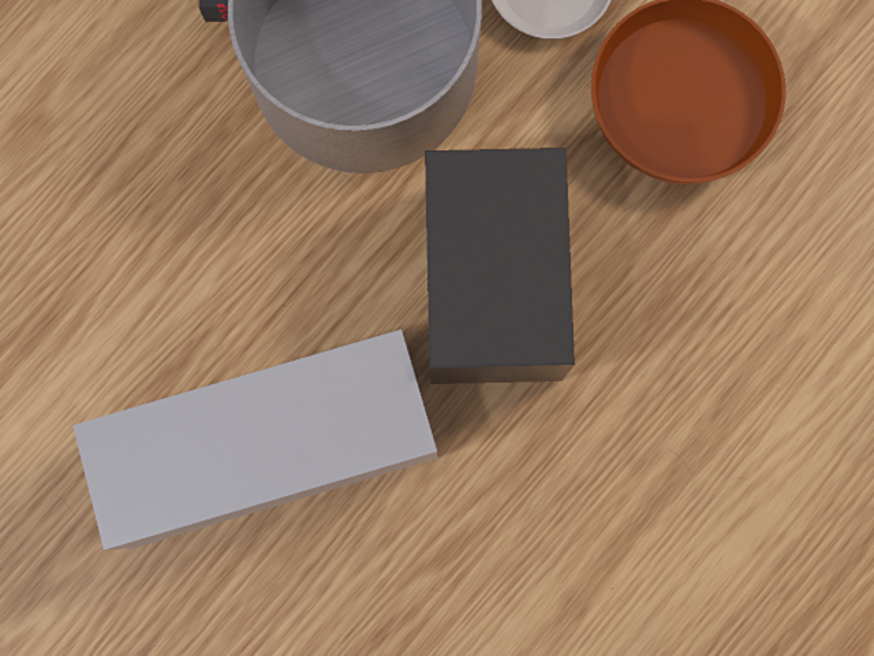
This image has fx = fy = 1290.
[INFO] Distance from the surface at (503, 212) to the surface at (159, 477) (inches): 6.4 inches
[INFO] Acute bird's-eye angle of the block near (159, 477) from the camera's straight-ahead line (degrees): 75°
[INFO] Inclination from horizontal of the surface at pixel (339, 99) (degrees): 0°
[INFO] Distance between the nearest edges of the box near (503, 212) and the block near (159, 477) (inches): 0.2 inches
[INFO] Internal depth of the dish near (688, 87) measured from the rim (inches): 0.5 inches
